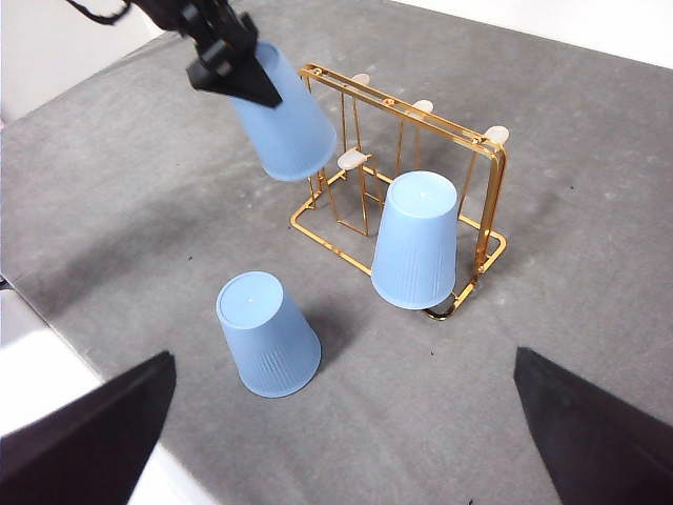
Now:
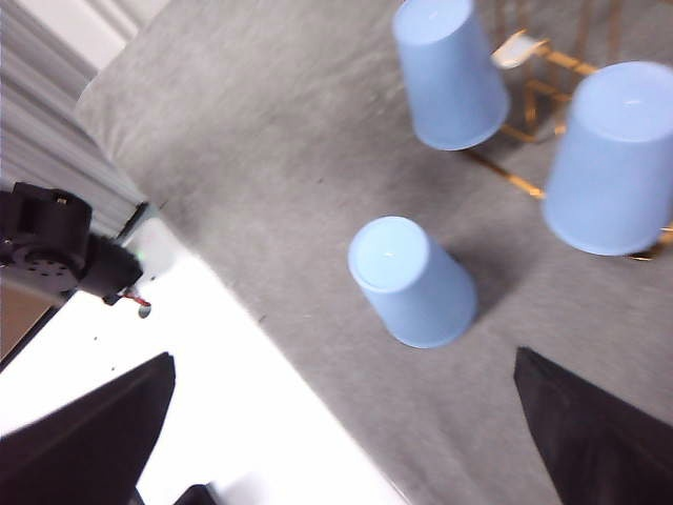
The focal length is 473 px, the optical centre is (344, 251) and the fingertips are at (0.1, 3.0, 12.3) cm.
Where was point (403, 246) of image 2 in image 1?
[263, 292]
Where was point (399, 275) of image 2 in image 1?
[258, 316]
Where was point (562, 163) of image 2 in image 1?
[380, 238]
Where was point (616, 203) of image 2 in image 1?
[416, 264]
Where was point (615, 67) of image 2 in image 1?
[413, 173]
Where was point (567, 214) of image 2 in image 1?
[384, 276]
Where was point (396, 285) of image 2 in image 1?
[256, 324]
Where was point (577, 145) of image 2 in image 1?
[390, 222]
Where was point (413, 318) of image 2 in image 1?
[269, 362]
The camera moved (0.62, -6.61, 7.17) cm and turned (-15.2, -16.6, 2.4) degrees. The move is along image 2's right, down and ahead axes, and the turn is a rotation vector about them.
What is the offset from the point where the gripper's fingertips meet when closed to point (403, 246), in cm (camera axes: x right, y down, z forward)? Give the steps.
In image 1: (263, 292)
Lens distortion: small
Without the rotation = (263, 292) rotated by (15.2, 16.6, -2.4) degrees = (401, 165)
Disparity in y = 165 − 246 = -81 px
Pixels from centre = 165 − 251 = -86 px
Depth = (focal length × move down − pixels from centre × move ahead) / disparity = (473 × (-6.61) − (-86) × 7.17) / (-81) = (-3126.53 − (-616.62)) / (-81) = -2509.91 / (-81) = 31.0 cm
Right of the camera = (x − centre x) × depth / focal length = (403 − 344) × 31.0 / 473 = 3.9 cm
Down from the camera = (y − centre y) × depth / focal length = (246 − 251) × 31.0 / 473 = -0.3 cm
From the fingertips = (right, down, depth) − fingertips = (3.9, -0.3, 31.0) − (0.1, 3.0, 12.3) = (3.8, -3.3, 18.7) cm
Is that point where the fingertips would close? no
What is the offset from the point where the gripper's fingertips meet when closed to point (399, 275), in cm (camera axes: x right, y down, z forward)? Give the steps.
In image 1: (258, 316)
Lens distortion: small
Without the rotation = (258, 316) rotated by (15.2, 16.6, -2.4) degrees = (397, 190)
Disparity in y = 190 − 275 = -85 px
Pixels from centre = 190 − 251 = -61 px
Depth = (focal length × move down − pixels from centre × move ahead) / disparity = (473 × (-6.61) − (-61) × 7.17) / (-85) = (-3126.53 − (-437.37)) / (-85) = -2689.16 / (-85) = 31.6 cm
Right of the camera = (x − centre x) × depth / focal length = (399 − 344) × 31.6 / 473 = 3.7 cm
Down from the camera = (y − centre y) × depth / focal length = (275 − 251) × 31.6 / 473 = 1.6 cm
From the fingertips = (right, down, depth) − fingertips = (3.7, 1.6, 31.6) − (0.1, 3.0, 12.3) = (3.6, -1.4, 19.3) cm
Is that point where the fingertips would close? no
